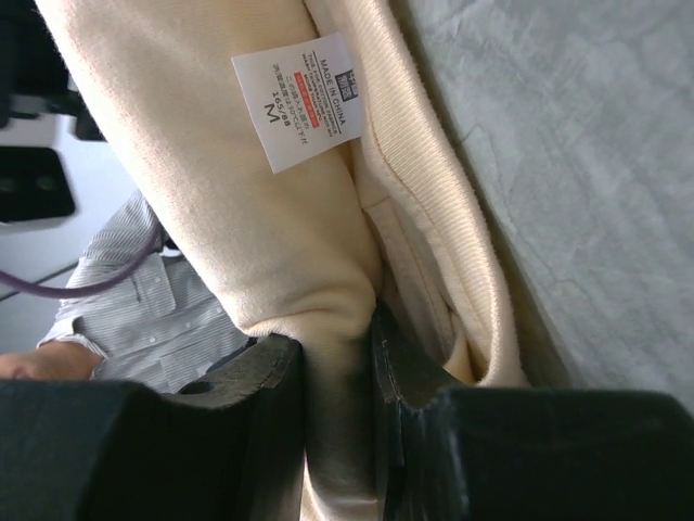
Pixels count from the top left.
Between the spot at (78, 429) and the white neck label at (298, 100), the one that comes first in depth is the spot at (78, 429).
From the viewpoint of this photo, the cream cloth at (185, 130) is ten centimetres away.
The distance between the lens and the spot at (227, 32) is ten centimetres.
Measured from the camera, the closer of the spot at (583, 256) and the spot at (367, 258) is the spot at (583, 256).
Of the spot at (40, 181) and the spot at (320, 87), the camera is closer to the spot at (320, 87).
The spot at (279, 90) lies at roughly ten centimetres from the camera.
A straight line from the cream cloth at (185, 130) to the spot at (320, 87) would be three centimetres long.
